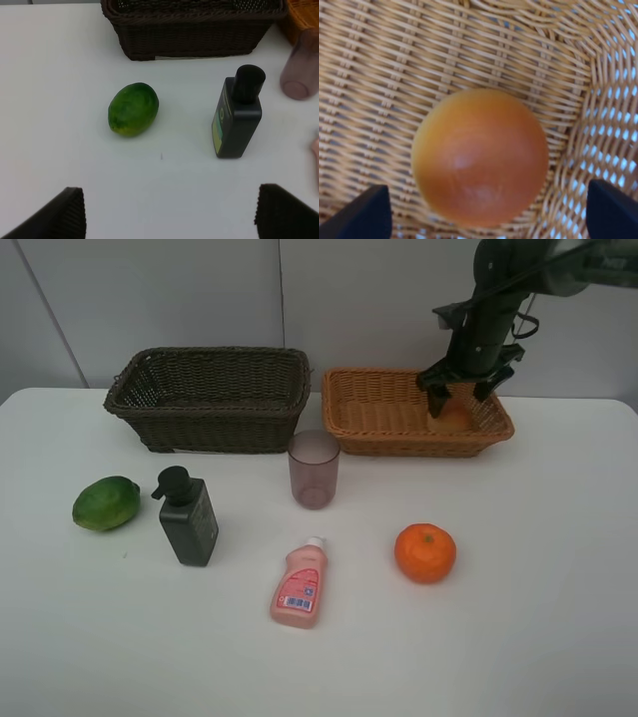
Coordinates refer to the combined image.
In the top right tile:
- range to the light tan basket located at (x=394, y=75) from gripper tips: 8.6 cm
